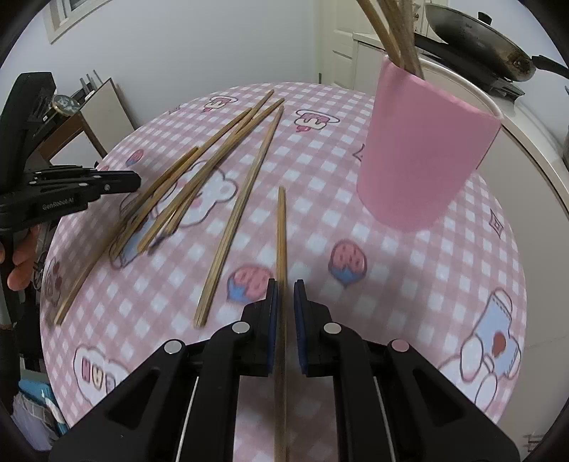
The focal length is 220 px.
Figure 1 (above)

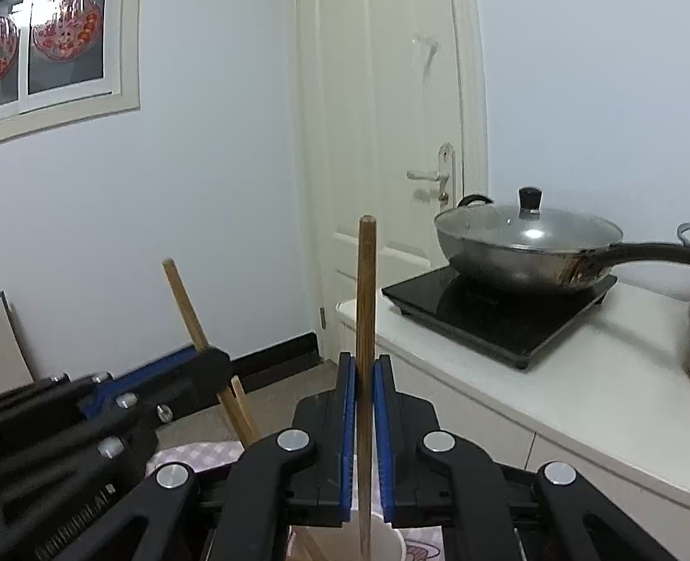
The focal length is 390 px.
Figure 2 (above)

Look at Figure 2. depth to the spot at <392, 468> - 7.5 centimeters
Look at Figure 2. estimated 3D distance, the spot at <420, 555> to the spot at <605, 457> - 20.4 centimeters
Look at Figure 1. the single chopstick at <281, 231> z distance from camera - 15.6 centimeters
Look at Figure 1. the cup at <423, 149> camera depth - 9.2 centimeters
